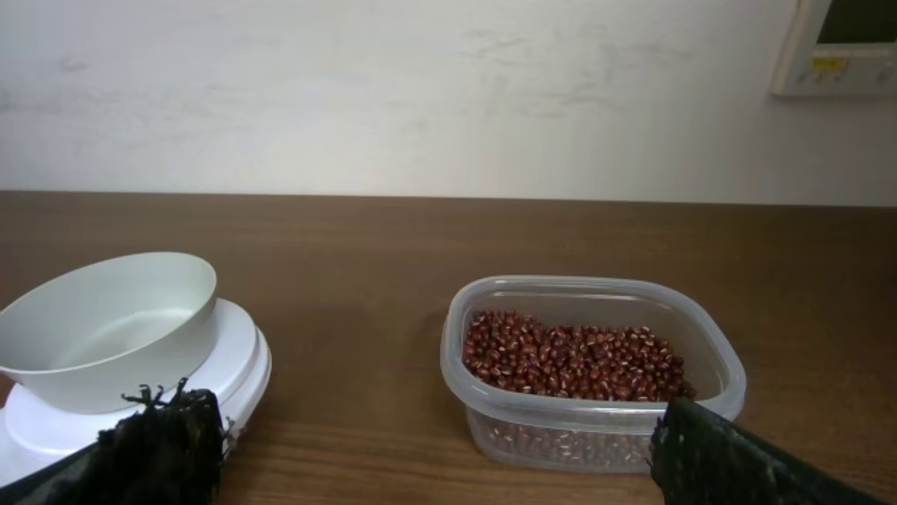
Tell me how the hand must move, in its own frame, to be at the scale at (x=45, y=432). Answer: 22.6 cm to the left, 12.8 cm down, 11.6 cm forward
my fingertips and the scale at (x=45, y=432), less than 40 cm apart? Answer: Yep
